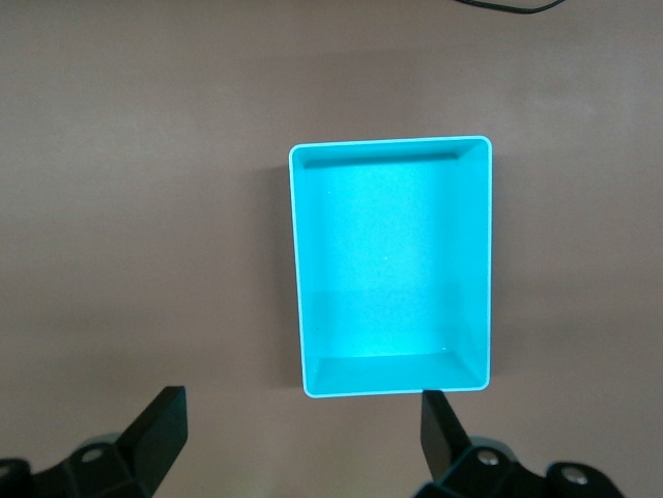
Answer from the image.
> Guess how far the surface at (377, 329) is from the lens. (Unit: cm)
59.6
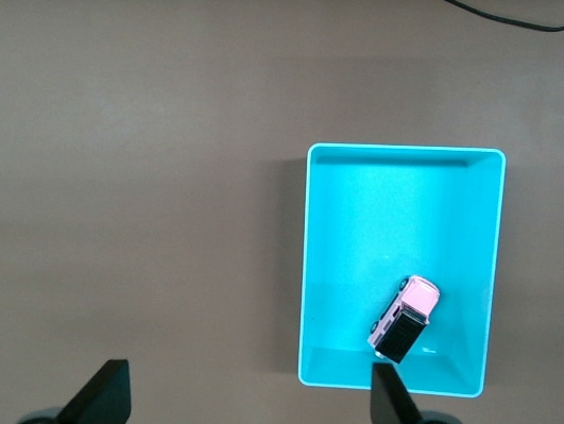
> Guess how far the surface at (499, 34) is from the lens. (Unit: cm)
57.4
